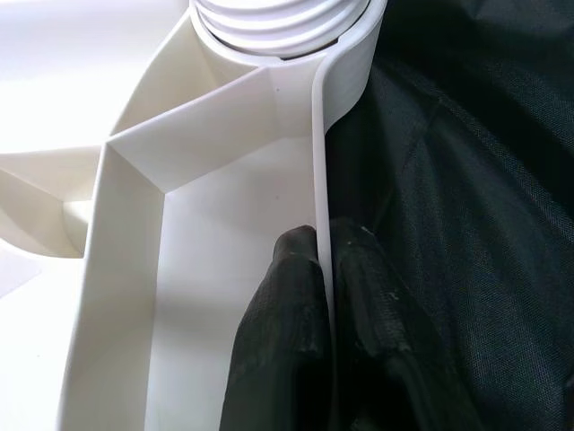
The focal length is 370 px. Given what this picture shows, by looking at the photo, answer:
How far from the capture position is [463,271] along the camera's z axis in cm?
11.7

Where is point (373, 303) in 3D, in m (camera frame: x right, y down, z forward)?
(0.014, 0.015, 0.060)

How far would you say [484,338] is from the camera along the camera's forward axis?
0.107 m

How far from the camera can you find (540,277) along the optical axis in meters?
0.109

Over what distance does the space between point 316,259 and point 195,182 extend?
0.299ft

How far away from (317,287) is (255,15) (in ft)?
0.276

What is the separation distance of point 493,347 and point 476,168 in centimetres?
6.3

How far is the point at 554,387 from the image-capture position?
0.098 metres

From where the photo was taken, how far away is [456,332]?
0.109 meters

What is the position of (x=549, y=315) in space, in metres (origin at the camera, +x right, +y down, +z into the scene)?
(0.075, 0.030, 0.104)

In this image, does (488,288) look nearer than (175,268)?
Yes

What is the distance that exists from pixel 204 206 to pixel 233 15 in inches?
2.83

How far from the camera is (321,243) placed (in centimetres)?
7.5

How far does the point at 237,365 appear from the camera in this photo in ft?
0.199

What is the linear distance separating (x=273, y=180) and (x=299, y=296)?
0.085 metres

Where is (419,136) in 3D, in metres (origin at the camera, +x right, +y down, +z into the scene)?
(0.051, -0.030, 0.143)

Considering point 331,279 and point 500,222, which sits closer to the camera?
point 331,279

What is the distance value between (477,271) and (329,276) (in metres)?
0.069

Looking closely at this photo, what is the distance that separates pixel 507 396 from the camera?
0.328 feet

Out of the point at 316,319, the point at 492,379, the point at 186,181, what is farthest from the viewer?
the point at 186,181

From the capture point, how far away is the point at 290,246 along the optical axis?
7.4cm

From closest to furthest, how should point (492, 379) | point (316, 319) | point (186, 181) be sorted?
1. point (316, 319)
2. point (492, 379)
3. point (186, 181)
